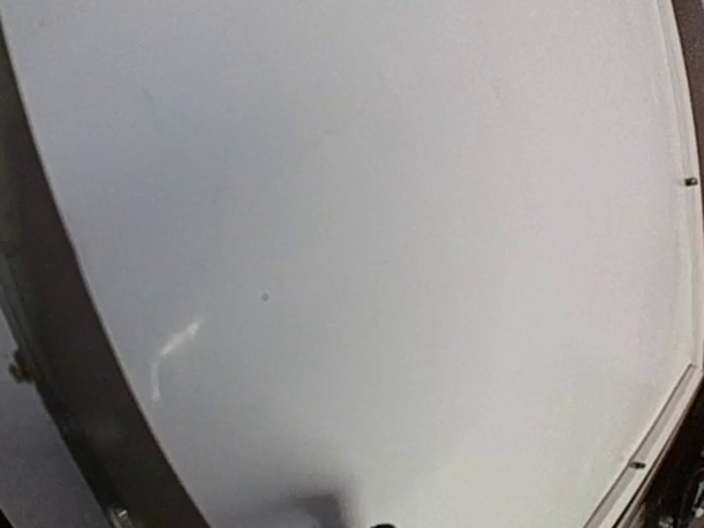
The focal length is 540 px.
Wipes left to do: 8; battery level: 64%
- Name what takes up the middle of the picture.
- A smooth, pale grey surface
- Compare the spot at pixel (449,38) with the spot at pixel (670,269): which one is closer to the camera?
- The spot at pixel (449,38) sits closer.
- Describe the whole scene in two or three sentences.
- A large, smooth, pale grey surface fills most of the view, with a small dark speck and a whitish streak of glare on it. A dark strip runs down the left side, and a light-coloured rim with small dark spots borders the right. A soft shadow falls across the surface near the bottom edge.
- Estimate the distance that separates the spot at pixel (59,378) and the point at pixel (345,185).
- That's roughly 2.7 inches.
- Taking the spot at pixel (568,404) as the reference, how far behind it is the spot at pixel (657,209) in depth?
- Around 2.1 inches deeper.
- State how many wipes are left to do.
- There are 8 wipes left to do.
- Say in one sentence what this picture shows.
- The picture shows a mostly empty, pale grey surface with a dark strip on its left and a light rim on its right.
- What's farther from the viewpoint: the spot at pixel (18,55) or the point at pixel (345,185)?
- It would be the point at pixel (345,185).
